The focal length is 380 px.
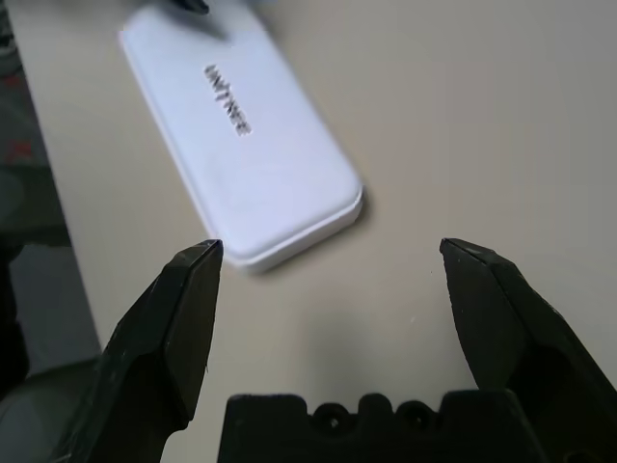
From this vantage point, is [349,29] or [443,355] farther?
[349,29]

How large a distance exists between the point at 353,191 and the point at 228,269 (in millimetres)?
84

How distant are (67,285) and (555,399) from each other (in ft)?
3.47

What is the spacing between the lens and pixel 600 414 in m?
0.06

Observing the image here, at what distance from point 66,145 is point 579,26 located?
0.34 meters

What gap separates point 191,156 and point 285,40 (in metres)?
0.10

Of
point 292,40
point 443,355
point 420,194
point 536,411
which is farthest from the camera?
point 292,40

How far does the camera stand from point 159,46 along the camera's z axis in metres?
0.26

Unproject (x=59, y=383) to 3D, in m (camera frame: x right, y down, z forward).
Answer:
(-0.218, 0.135, 0.336)

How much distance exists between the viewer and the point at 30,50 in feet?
0.90

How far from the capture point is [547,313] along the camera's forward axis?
0.265 feet

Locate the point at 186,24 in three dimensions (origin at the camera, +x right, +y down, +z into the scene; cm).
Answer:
(-8.1, -14.3, 26.1)

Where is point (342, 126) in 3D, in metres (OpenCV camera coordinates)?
(0.024, -0.066, 0.239)

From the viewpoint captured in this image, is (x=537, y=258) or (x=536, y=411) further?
(x=537, y=258)

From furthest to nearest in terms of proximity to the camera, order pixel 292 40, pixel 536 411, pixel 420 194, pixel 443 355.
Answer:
pixel 292 40 > pixel 420 194 > pixel 443 355 > pixel 536 411

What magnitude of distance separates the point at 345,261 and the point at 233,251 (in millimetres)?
63

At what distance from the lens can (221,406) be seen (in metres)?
0.20

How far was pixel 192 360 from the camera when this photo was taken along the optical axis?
99 millimetres

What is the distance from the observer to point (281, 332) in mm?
204

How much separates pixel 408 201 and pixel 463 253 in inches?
4.67

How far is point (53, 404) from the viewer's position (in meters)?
0.32

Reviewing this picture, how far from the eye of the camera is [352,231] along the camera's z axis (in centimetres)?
22.0

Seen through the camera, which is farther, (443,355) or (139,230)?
(139,230)
